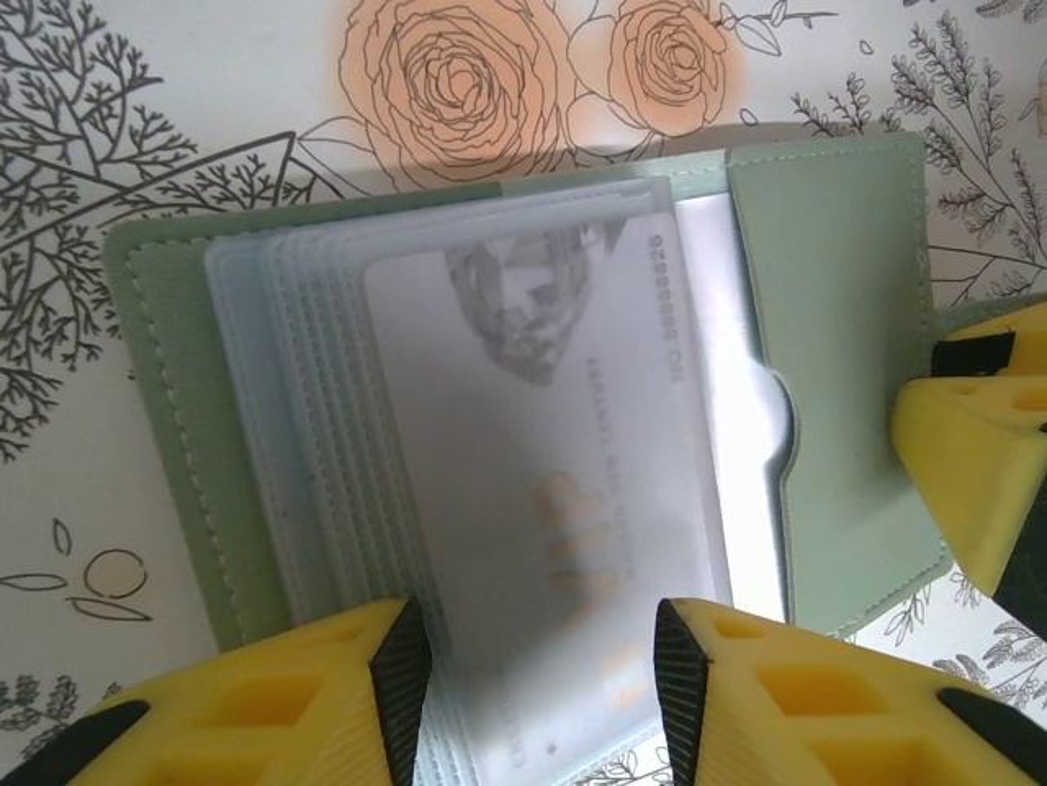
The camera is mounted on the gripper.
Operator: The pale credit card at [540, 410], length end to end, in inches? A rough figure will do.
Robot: 4 inches.
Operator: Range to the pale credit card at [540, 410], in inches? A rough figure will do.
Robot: 4 inches.
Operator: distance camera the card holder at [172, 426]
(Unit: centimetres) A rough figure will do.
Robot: 9 centimetres.
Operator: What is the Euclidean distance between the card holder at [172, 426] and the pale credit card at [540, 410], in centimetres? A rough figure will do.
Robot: 5 centimetres.
